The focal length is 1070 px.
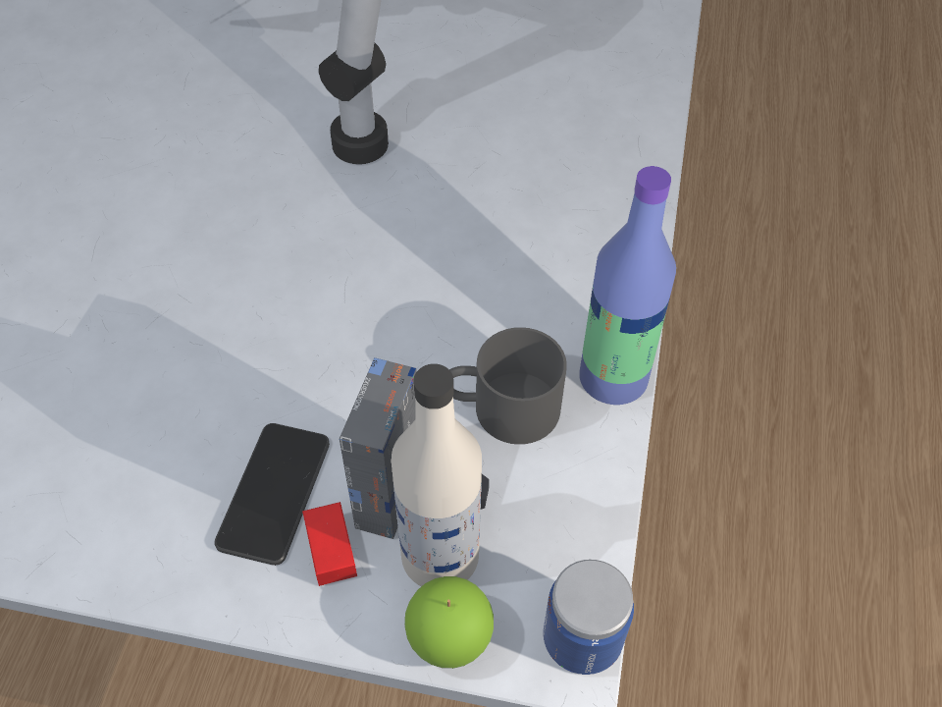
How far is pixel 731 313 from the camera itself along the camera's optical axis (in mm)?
2310

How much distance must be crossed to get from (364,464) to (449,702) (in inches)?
39.42

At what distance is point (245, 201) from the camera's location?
1.319m

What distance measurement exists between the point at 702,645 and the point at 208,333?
1.112m

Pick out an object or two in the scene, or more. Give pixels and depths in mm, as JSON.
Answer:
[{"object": "box", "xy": [375, 443], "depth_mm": 916}, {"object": "bottle", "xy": [629, 298], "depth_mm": 1001}]

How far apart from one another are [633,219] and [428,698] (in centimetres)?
113.5

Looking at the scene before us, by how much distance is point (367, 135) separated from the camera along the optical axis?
1339mm

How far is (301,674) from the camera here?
6.036 ft

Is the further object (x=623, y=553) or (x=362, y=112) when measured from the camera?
(x=362, y=112)

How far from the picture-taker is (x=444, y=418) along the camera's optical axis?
0.819 meters

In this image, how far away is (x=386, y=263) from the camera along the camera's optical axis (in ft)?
4.139

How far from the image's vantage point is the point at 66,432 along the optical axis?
1.122 meters

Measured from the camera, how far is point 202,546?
104.6 centimetres

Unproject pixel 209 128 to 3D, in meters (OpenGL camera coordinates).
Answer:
(-0.342, 0.295, -1.396)

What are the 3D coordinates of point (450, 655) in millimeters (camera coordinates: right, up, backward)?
(-18, -263, -929)

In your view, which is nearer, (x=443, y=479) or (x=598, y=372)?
(x=443, y=479)

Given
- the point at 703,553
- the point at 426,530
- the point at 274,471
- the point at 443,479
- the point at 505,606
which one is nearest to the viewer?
the point at 443,479

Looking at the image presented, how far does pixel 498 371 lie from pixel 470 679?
334 mm
